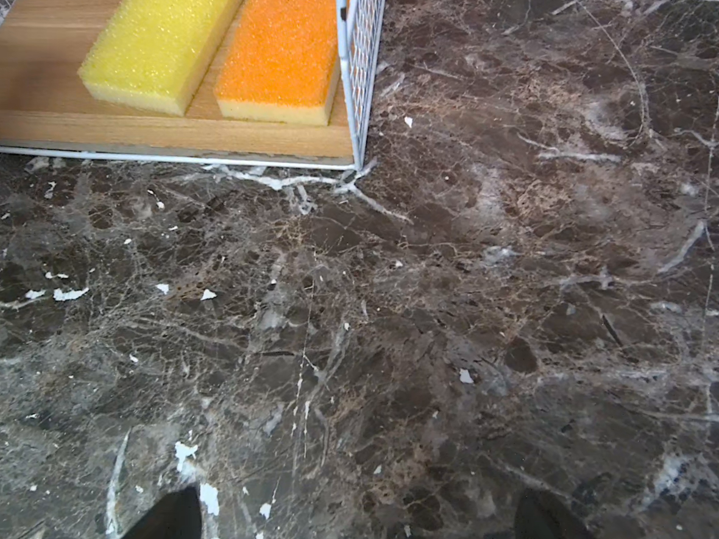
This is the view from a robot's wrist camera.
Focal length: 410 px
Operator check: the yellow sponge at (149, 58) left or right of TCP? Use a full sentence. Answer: Compared with the jaws, the yellow sponge at (149, 58) is off to the left.
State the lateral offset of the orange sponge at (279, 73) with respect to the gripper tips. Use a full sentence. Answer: For the fingers to line up with the orange sponge at (279, 73), the hand should shift 41 millimeters to the left.
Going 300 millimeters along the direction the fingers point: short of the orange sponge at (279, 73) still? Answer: No
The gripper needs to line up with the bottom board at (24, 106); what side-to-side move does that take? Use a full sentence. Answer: To be in line with the bottom board, the fingertips should slide 226 millimeters to the left.
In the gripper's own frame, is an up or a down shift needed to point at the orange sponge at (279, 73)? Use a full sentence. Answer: For pointing at the orange sponge at (279, 73), the required vertical shift in the gripper's own frame is up.
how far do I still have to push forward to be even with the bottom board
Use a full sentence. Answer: The approach-axis offset between the TCP and the bottom board is 247 millimeters.
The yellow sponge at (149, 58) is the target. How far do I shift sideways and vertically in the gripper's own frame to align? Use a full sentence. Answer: To center the yellow sponge at (149, 58) on the tool axis, the gripper moves 128 millimeters to the left and 88 millimeters up.
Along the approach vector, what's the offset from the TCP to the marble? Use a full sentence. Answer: For the fingertips to be even with the marble, the arm must advance 129 millimeters.
